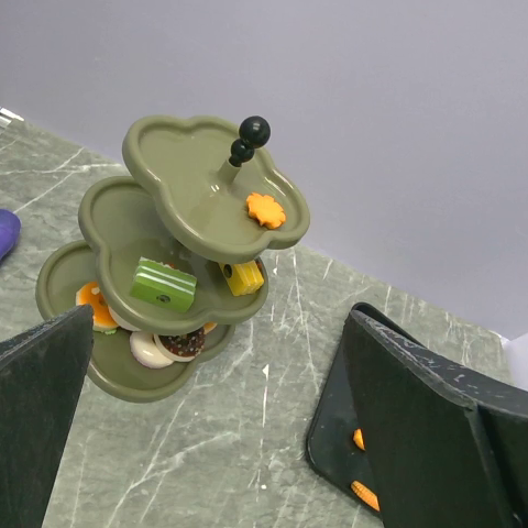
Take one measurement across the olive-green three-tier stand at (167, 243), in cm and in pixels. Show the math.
True span ≈ 24.3 cm
Endpoints: (89, 190), (261, 307)
Span in the image = √((261 - 89)² + (307 - 190)²) = 208 px
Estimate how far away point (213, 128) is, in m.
0.48
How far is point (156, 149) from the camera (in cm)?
42.0
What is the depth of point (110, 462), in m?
0.49
